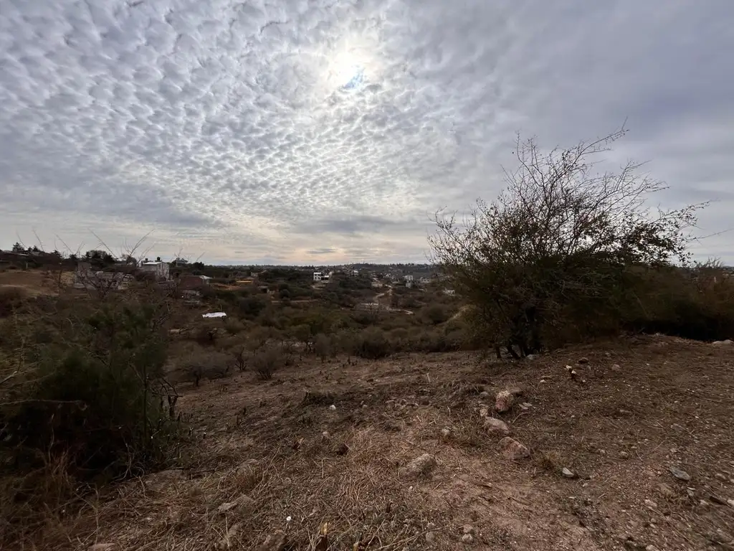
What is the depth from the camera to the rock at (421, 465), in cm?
314.8
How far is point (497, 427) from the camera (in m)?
3.815
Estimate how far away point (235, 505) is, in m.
2.729
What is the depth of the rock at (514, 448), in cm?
338.1
